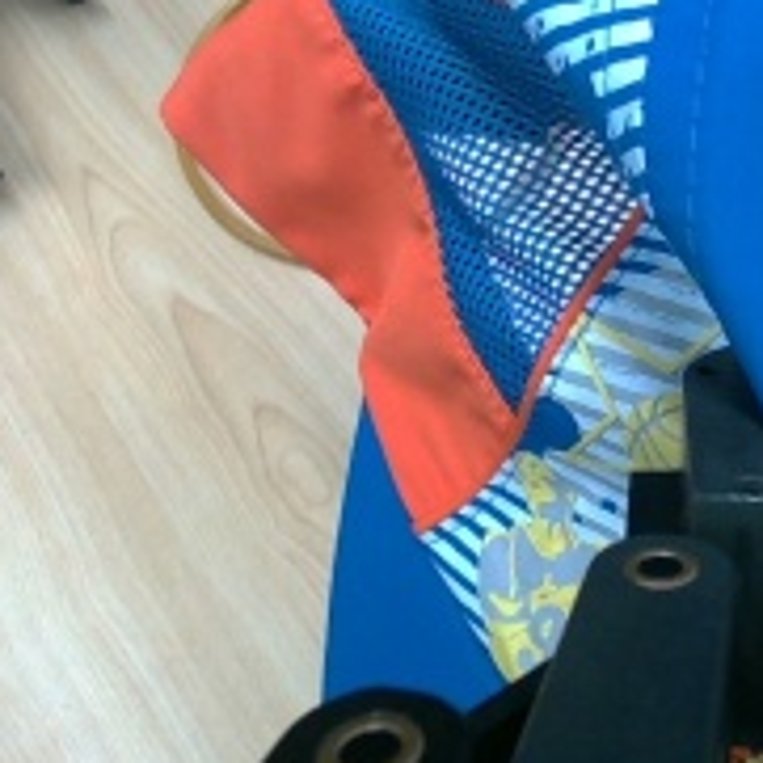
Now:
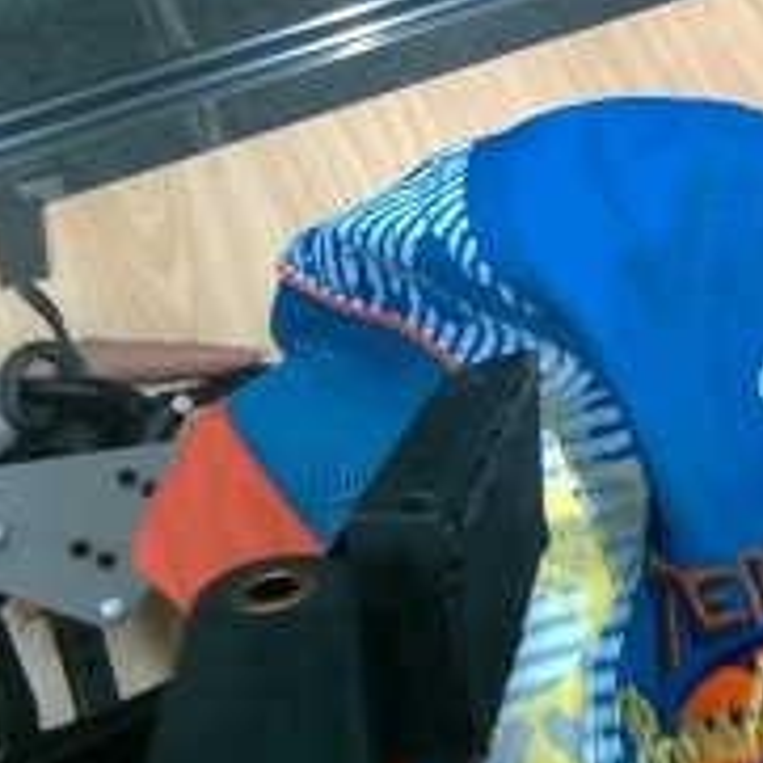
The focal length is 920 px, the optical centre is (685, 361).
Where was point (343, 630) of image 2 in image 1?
on the gripper
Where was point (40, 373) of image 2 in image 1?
out of view
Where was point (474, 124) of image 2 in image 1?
out of view
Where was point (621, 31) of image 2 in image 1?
out of view
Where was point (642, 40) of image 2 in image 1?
out of view
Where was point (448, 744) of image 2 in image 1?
on the gripper
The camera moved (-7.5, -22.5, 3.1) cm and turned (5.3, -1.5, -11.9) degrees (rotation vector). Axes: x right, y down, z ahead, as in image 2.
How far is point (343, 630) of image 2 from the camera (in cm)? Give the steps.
In image 1: it moves with the camera, so can't triangulate
Depth by eye: about 6.3 cm
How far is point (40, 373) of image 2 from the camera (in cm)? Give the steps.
In image 1: out of view, so can't triangulate
Depth by eye: about 27.0 cm
